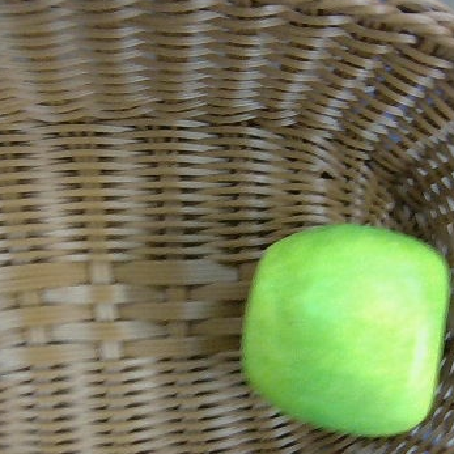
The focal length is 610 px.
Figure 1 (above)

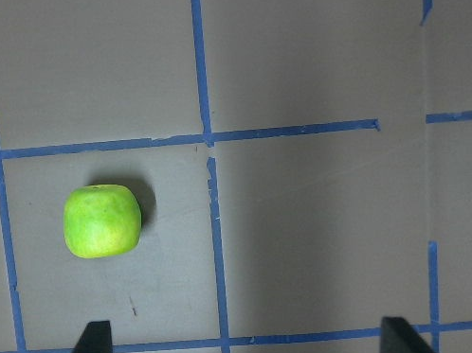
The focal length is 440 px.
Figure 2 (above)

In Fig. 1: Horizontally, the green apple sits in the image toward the right.
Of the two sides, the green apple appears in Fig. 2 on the left.
